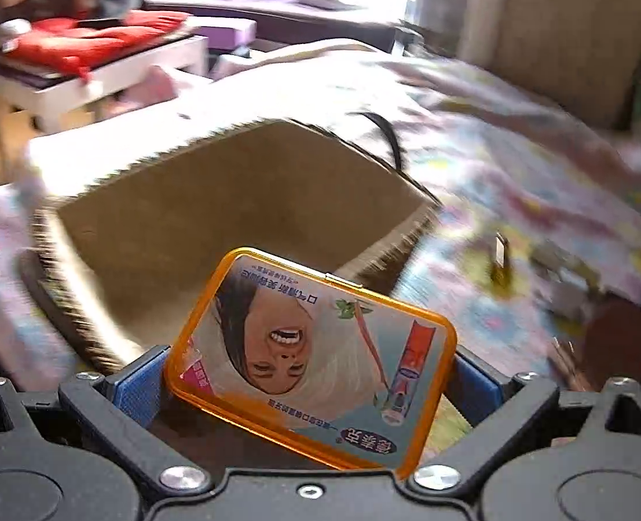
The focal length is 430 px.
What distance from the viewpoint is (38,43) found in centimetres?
66.1

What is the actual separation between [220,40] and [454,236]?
1020mm

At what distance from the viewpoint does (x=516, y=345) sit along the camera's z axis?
322 mm

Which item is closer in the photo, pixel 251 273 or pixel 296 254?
pixel 251 273

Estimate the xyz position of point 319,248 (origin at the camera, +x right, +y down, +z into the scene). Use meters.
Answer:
(-0.001, -0.010, 0.366)

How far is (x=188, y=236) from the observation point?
1.111 feet

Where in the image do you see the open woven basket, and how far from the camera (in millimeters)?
(168, 151), 306 millimeters

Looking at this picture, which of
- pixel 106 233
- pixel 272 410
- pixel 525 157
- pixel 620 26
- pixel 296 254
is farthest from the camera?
pixel 620 26

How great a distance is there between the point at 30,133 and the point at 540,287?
60.79 inches

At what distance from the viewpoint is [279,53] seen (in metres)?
0.834

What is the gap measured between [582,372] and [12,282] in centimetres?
50.2

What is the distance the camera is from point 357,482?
6.1 cm

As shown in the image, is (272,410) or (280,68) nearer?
(272,410)

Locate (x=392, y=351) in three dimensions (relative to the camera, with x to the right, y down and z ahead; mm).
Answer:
(21, 26, 122)

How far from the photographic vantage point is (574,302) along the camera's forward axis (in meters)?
0.330

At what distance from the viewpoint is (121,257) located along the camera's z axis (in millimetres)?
303

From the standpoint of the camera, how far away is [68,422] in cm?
8.1

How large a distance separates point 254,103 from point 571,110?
0.696 metres

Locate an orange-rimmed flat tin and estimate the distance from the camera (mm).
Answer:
[312,364], 122 mm
